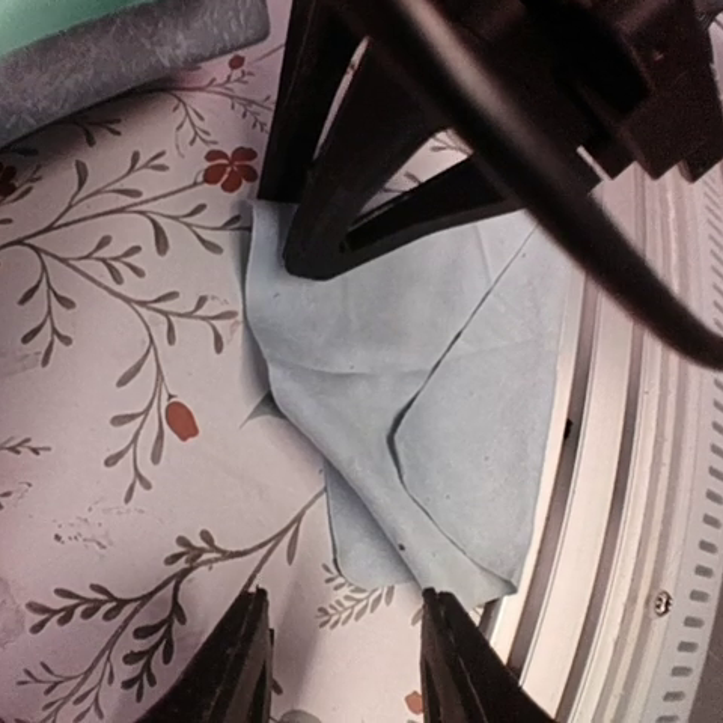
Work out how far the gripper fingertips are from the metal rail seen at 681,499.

15.9 cm

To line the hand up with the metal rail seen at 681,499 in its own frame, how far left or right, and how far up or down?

right 13.7 cm, down 4.1 cm

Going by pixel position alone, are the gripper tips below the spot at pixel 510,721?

no

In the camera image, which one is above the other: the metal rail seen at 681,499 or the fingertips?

the metal rail seen at 681,499

